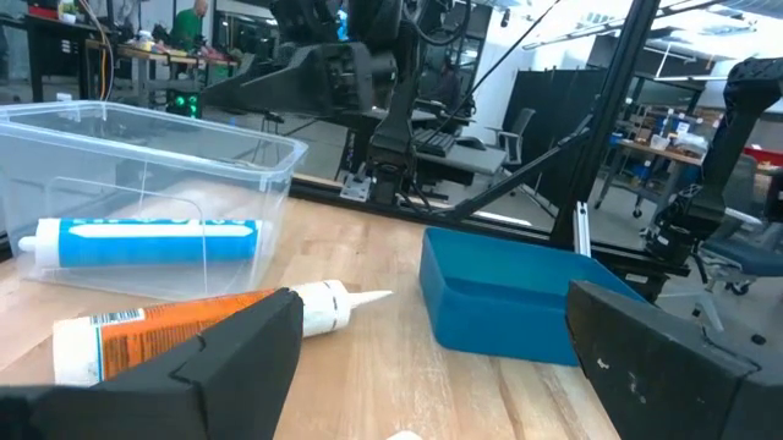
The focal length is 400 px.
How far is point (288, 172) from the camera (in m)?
0.396
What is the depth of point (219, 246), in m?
0.362
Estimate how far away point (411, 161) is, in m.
0.752
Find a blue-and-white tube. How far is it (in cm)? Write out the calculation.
Position in the image: (75, 242)
Opposite edges: (18, 243), (259, 243)
Size in pixels = 259 − 18 = 241 px
Actual size ≈ 20.7 cm
Depth = focal length × actual size ÷ size in pixels = 400 × 20.7 ÷ 241 = 34.4 cm
